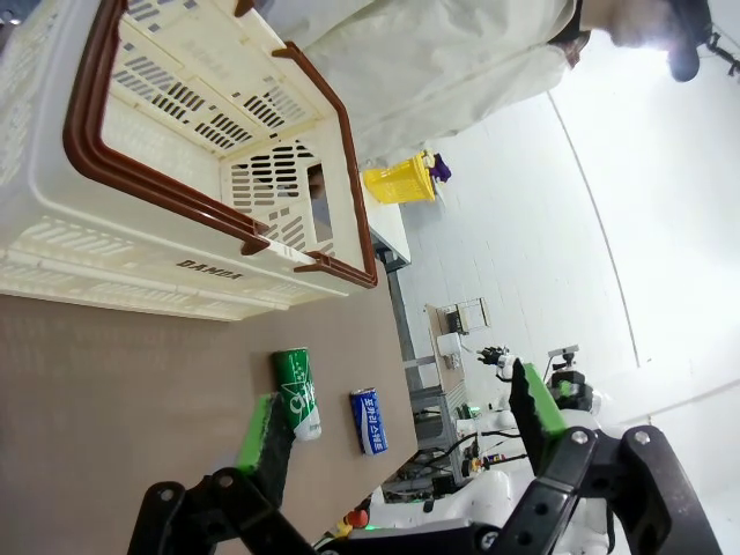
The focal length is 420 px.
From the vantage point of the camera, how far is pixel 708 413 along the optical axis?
11.523 feet

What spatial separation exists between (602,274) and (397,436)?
4.133m

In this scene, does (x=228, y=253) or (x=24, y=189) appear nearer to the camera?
(x=24, y=189)

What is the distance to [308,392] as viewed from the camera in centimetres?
58.3

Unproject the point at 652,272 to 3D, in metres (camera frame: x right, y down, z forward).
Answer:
(3.204, -0.146, 4.009)

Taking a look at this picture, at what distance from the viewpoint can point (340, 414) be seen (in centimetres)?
76.5

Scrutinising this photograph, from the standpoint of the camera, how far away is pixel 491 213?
483.9 cm

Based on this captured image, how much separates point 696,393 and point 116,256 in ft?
17.329

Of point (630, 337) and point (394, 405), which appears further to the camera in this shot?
point (630, 337)

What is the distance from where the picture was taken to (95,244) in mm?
211

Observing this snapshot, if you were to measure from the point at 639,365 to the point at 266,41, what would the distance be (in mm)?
4878

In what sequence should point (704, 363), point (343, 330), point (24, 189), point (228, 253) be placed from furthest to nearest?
point (704, 363) > point (343, 330) > point (228, 253) > point (24, 189)

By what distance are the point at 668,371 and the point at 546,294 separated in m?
1.747

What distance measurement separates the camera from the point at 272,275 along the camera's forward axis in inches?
13.52

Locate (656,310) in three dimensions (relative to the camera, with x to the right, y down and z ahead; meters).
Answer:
(3.211, 0.285, 3.945)

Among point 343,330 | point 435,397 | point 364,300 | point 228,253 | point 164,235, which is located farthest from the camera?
point 435,397

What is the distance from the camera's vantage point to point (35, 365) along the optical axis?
0.825ft

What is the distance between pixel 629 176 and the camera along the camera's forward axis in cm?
419.9

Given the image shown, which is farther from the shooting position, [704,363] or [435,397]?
[704,363]

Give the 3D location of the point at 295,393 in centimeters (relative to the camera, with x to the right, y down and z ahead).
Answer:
(-10.6, 15.3, 57.2)

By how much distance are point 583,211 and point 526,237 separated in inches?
30.09

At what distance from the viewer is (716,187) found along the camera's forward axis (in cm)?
372.6

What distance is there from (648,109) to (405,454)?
5277 millimetres
